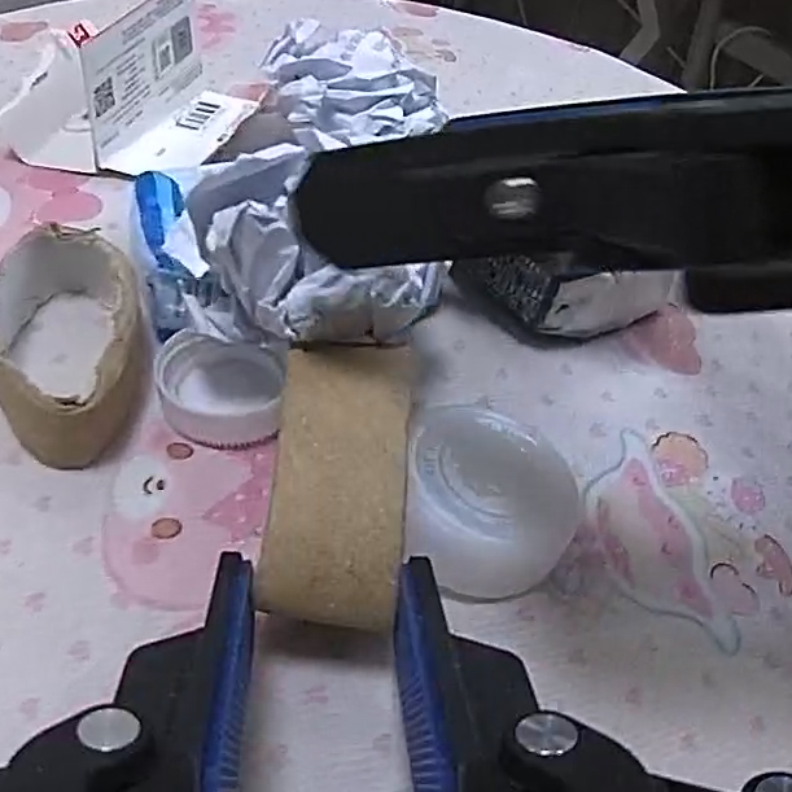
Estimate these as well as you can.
If the white cap at <491, 488> got shoved toward the squashed tape roll at <332, 534>, would it move to the right from the camera's view?
No
If the camera photo were rotated 360 degrees, which side of the squashed tape roll at <332, 534> would the white cap at <491, 488> appear on: left or right?
Right
